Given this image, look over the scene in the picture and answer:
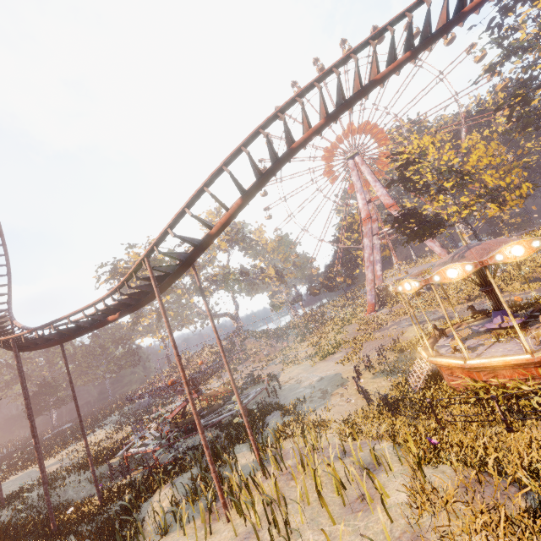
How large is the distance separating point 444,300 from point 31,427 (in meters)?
37.6

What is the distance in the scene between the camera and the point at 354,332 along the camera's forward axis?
3544 centimetres

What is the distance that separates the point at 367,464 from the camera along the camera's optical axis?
28.9 feet

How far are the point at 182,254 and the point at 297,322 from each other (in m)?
70.1

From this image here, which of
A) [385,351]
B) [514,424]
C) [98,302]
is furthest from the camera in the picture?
[385,351]

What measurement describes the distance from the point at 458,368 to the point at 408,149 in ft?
97.7

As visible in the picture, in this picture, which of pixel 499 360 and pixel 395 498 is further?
pixel 499 360

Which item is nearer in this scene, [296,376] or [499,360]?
[499,360]

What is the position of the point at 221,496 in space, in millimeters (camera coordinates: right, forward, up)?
(-1624, 8883, -7425)

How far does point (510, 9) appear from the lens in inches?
1083

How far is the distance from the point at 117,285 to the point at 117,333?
68.7m

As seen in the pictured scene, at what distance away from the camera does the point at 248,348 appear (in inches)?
2044

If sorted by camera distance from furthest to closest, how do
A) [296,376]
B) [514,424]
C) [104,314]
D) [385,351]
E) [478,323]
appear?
[296,376] → [385,351] → [478,323] → [104,314] → [514,424]

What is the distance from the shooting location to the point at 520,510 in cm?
523

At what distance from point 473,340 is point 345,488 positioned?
9.62 m

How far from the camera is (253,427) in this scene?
16703mm

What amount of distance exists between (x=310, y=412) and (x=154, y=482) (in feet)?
30.1

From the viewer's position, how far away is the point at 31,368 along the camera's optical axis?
205 ft

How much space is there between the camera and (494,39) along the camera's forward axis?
104 ft

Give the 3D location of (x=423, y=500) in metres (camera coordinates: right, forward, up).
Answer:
(3.34, 5.92, -5.02)

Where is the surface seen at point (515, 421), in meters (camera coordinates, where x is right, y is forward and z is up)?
(7.83, 8.66, -4.83)

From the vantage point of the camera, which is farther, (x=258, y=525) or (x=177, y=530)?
(x=177, y=530)

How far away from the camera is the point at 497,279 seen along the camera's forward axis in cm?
2884
